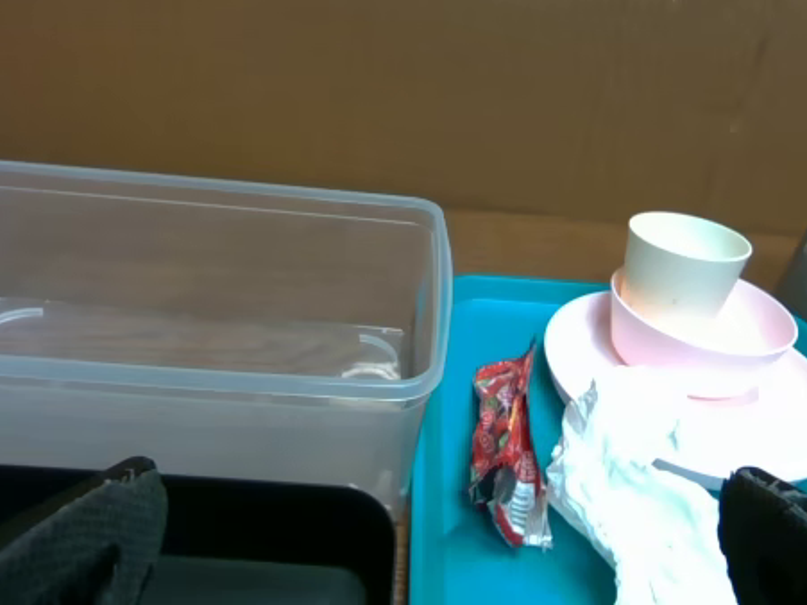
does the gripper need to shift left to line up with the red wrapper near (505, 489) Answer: no
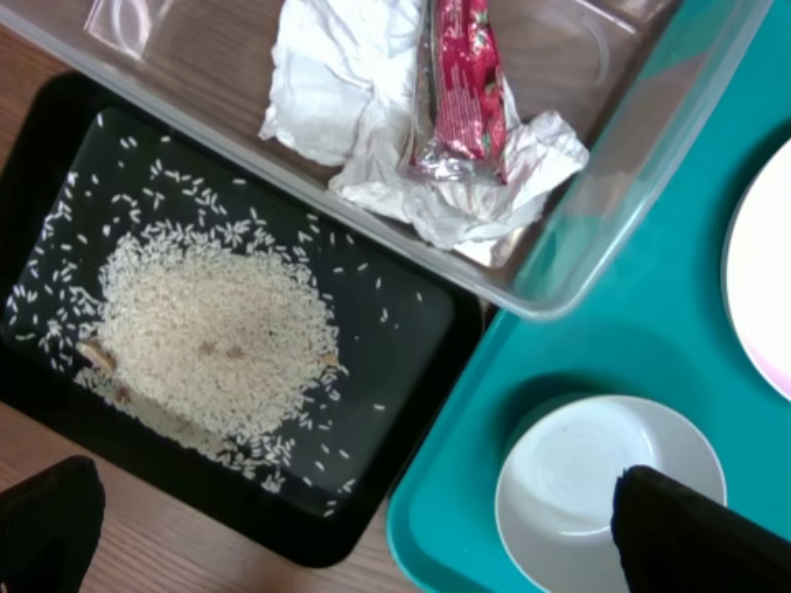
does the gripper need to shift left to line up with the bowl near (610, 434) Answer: no
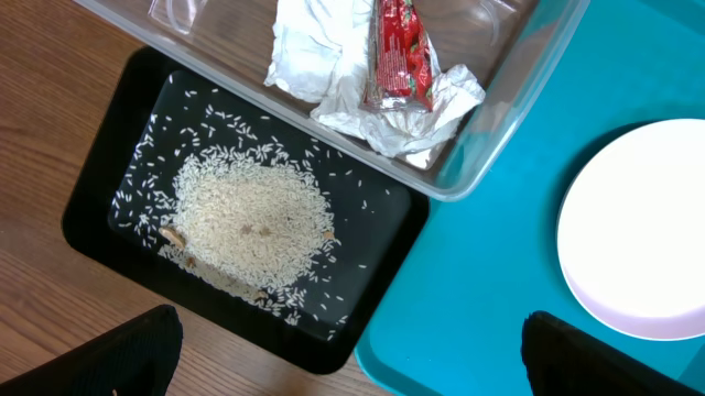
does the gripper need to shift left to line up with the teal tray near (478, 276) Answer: no
